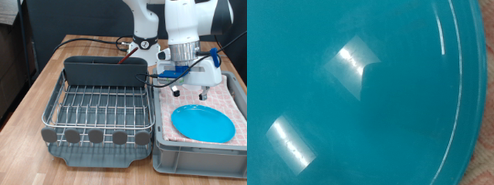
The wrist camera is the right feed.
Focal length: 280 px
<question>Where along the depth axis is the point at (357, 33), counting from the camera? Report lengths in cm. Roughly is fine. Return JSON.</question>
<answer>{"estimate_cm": 11}</answer>
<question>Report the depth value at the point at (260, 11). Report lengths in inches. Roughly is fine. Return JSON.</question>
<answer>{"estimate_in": 5}</answer>
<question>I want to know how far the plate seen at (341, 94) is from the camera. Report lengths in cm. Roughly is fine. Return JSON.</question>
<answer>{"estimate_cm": 11}</answer>
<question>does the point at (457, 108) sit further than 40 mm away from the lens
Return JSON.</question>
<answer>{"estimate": true}</answer>
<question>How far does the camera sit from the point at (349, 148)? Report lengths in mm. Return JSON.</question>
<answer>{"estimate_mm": 116}</answer>
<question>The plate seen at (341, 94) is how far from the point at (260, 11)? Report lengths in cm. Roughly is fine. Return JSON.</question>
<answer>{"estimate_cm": 5}</answer>
